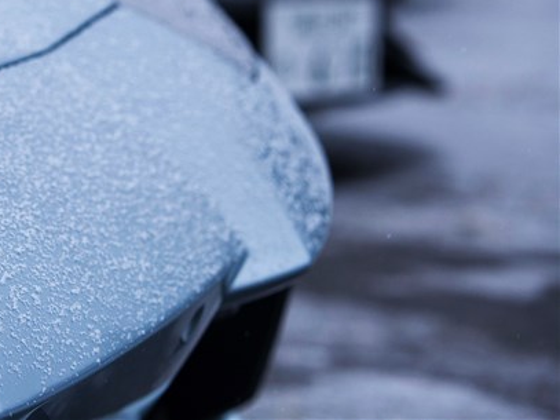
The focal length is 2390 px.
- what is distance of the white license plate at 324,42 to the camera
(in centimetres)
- 338 cm
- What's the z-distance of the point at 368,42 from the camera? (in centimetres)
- 346 cm
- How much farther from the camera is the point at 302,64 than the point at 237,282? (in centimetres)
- 156 cm
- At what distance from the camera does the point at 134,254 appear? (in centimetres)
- 172 cm
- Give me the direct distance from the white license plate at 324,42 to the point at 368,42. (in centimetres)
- 11 cm
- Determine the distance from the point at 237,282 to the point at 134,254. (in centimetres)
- 11 cm
